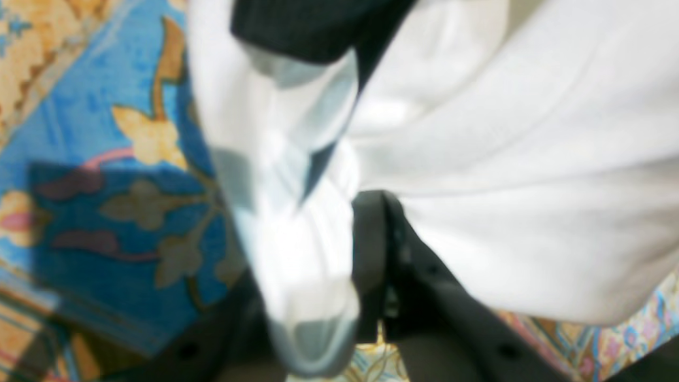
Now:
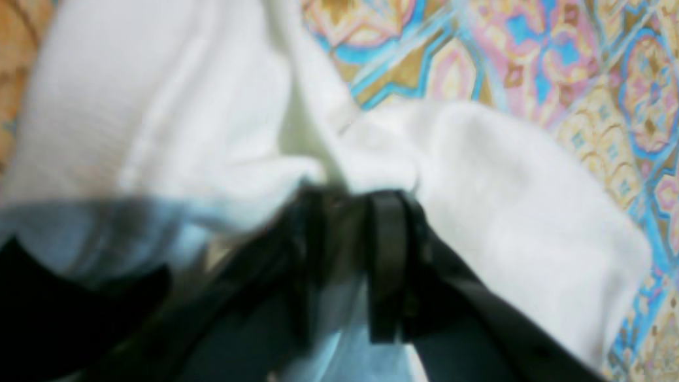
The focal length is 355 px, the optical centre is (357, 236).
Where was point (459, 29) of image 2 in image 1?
out of view
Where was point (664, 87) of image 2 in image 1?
out of view
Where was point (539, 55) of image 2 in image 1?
out of view
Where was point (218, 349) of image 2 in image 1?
on the gripper
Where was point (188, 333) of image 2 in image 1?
on the gripper
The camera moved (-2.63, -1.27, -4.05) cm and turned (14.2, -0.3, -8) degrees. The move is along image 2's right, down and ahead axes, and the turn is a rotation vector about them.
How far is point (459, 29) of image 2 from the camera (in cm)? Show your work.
Same point in image 1: out of view, so can't triangulate
Depth by eye ≈ 16.1 cm
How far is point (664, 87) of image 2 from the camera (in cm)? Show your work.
Same point in image 1: out of view, so can't triangulate
Depth by eye ≈ 26.0 cm
